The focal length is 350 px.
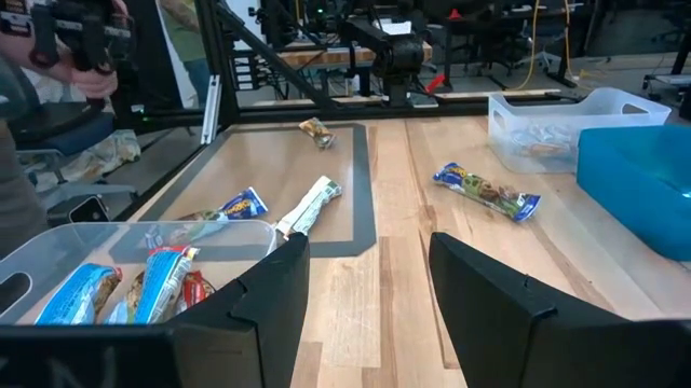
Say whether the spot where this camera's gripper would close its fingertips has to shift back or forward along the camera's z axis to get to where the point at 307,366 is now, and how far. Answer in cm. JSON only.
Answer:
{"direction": "forward", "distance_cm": 14.2}

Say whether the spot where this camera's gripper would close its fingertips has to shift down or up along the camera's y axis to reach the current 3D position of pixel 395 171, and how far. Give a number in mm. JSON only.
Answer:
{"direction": "up", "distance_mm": 49}

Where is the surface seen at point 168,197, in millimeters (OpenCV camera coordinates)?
(-246, 7, 492)

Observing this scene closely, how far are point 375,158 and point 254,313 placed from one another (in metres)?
0.51

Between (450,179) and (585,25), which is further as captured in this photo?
(585,25)

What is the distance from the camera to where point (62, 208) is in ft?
1.21

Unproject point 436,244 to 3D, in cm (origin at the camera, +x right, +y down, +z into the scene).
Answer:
(2.6, 1.5, 10.0)

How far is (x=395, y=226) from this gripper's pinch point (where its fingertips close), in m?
0.29

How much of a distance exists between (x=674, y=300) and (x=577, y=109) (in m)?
0.37

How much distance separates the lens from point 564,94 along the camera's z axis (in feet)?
2.40

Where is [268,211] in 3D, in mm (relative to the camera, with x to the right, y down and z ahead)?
(-94, 24, 440)

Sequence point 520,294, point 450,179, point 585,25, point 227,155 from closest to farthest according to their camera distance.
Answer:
1. point 520,294
2. point 450,179
3. point 227,155
4. point 585,25

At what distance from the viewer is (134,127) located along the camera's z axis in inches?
31.69

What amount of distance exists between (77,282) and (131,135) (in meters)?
3.16

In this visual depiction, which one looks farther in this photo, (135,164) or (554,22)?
(554,22)

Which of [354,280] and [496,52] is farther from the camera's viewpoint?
[496,52]

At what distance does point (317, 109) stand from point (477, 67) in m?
5.08

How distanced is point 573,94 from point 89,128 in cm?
213.9

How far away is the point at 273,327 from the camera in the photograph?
67mm

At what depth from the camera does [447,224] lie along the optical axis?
0.39 metres

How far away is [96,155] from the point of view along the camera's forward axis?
2.48 metres

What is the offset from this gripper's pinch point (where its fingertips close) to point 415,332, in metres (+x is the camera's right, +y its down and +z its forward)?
(0.045, 0.090, 0.162)

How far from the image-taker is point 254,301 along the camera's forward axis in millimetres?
64

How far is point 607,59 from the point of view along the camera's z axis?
16.473 feet

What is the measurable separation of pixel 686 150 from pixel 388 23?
53.1cm

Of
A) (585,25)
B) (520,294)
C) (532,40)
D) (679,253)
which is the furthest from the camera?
(585,25)

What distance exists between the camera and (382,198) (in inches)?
17.83
